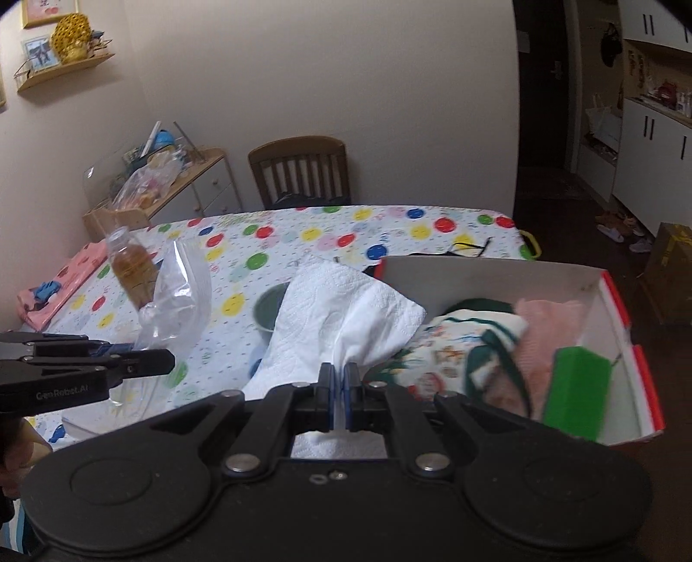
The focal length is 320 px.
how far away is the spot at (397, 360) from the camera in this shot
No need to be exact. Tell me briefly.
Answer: The spot at (397, 360) has a depth from the camera of 0.27 m.
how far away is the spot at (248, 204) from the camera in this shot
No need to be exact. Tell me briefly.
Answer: The spot at (248, 204) has a depth from the camera of 1.44 m.
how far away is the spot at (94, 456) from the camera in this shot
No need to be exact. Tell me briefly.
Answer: The spot at (94, 456) has a depth from the camera of 0.05 m.
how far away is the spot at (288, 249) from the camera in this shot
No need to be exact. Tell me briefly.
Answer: The spot at (288, 249) has a depth from the camera of 0.59 m.
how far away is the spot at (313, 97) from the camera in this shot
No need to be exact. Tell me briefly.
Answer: The spot at (313, 97) has a depth from the camera of 1.08 m.
